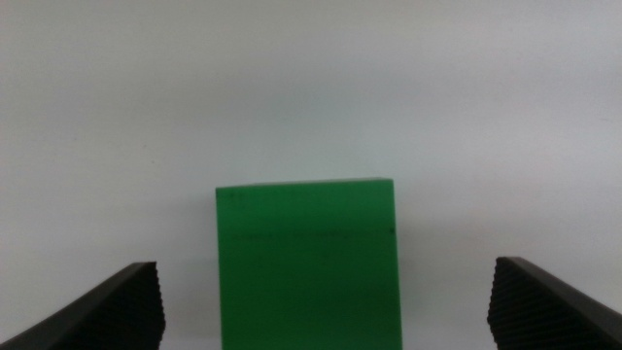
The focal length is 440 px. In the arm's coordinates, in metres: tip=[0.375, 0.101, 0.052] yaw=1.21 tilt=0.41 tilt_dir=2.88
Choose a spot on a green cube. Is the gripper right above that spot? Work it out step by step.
Green cube: at (306, 262)
Where the gripper would land: (331, 296)
Gap right in the image: about -0.007 m
Gap up in the image: about 0.010 m
Image right, in the arm's axes = (cos(yaw), sin(yaw)) = (cos(1.21), sin(1.21)) = (0.353, 0.936)
Image up, in the arm's axes = (-sin(yaw), cos(yaw)) = (-0.936, 0.353)
Move = gap right * image right + gap up * image up = -0.007 * (0.353, 0.936) + 0.010 * (-0.936, 0.353) = (-0.012, -0.003) m
Goal = tip + move = (0.375, 0.101) + (-0.012, -0.003) = (0.363, 0.098) m
Distance to move = sqrt((-0.012)^2 + (-0.003)^2) = 0.012 m
Lined up (within 0.02 m)? 0.012 < 0.02, so yes
